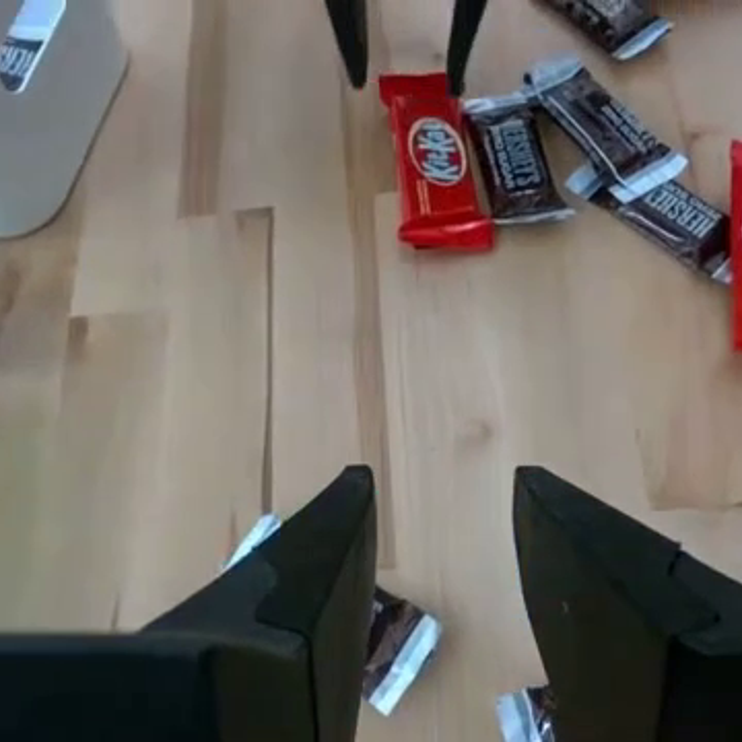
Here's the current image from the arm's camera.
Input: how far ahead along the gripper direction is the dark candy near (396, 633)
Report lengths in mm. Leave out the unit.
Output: 75
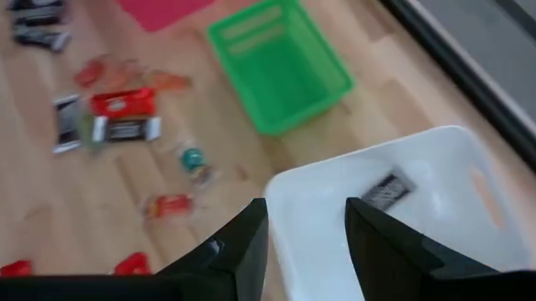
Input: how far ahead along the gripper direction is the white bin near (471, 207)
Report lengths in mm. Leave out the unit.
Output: 158
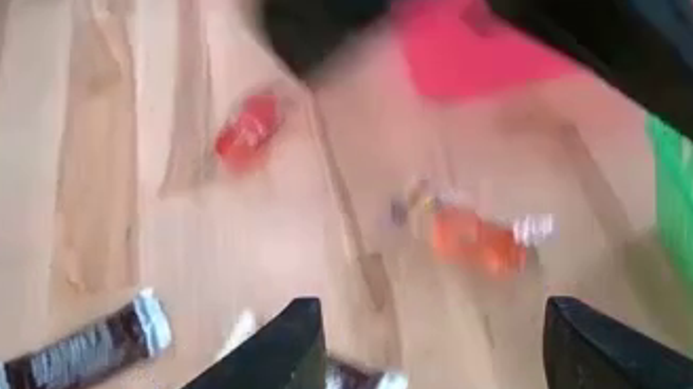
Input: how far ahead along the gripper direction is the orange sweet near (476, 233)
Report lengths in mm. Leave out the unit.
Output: 188
